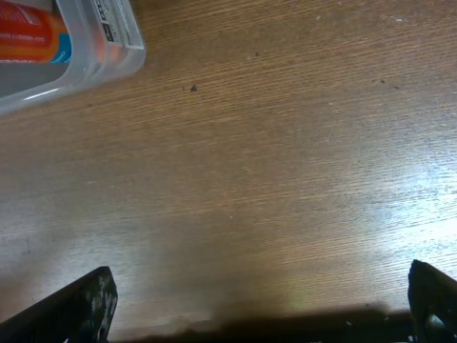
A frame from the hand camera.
**Say whether the orange bottle is less than 60 mm from the pincer tips.
[A] Yes [B] No**
[B] No

